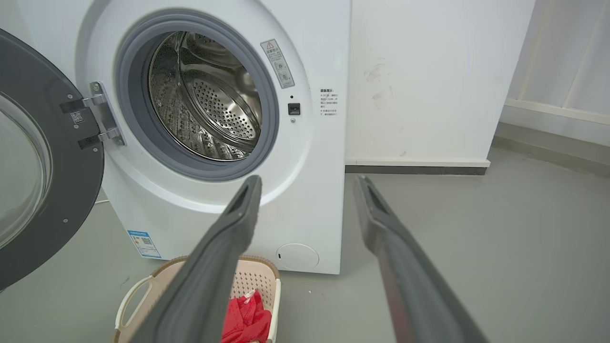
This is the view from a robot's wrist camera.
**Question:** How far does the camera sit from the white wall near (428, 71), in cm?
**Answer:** It's 87.4 cm away.

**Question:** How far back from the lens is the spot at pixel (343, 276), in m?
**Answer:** Looks like 0.663 m.

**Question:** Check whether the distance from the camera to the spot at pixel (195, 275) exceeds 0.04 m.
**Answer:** Yes

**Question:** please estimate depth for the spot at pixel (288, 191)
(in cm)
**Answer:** Somewhere near 51.1 cm.

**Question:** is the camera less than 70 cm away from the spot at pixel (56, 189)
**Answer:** Yes

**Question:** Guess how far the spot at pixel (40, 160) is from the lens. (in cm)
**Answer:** The spot at pixel (40, 160) sits about 39.9 cm away.

